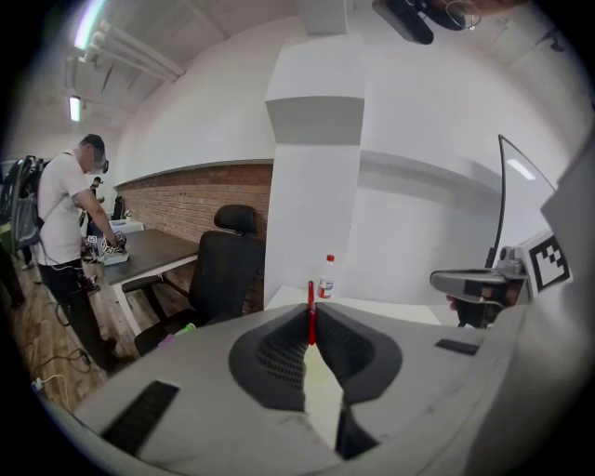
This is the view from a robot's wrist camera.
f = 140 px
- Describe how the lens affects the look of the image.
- The wide-angle lens bends straight lines and leaves the corners dark.
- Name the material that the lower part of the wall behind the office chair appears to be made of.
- reddish-brown brick
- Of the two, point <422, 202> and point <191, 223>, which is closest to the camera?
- Point <422, 202>.
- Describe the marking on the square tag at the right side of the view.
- black and white blocky pattern
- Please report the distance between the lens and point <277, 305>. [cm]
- 53.4cm.
